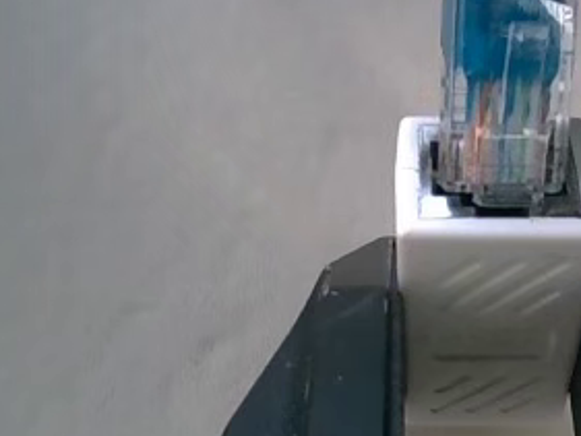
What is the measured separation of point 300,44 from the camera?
0.392ft

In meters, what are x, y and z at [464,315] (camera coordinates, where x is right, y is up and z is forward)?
(0.018, -0.010, 0.083)

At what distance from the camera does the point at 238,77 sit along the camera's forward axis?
0.384ft

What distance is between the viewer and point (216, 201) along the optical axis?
4.41 inches

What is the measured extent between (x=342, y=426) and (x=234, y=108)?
0.200 feet

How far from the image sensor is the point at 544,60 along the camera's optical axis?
69 mm

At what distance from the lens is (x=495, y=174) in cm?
7.5

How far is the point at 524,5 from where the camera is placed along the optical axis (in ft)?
0.221

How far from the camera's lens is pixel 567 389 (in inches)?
3.46

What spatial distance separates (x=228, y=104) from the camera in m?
0.116

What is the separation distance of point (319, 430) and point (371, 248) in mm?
29

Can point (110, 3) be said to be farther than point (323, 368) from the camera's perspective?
Yes

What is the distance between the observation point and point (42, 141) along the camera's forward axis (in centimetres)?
11.1

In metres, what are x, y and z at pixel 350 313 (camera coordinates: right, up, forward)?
(0.006, -0.009, 0.077)

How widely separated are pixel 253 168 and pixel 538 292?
0.048 m

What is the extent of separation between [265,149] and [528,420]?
2.00 inches

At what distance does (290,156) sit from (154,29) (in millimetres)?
26

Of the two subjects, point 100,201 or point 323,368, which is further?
point 100,201

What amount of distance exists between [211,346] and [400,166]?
0.039 m

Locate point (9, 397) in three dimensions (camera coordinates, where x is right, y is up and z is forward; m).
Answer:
(-0.034, -0.022, 0.104)
